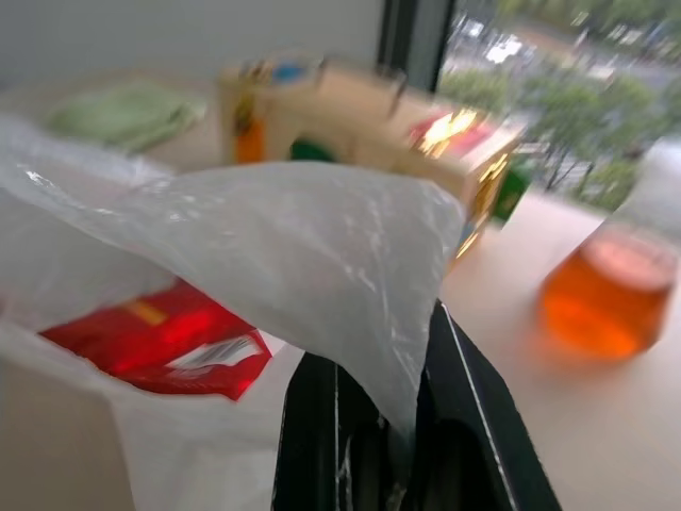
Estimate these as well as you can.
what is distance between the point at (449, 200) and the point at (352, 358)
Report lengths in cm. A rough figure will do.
4 centimeters
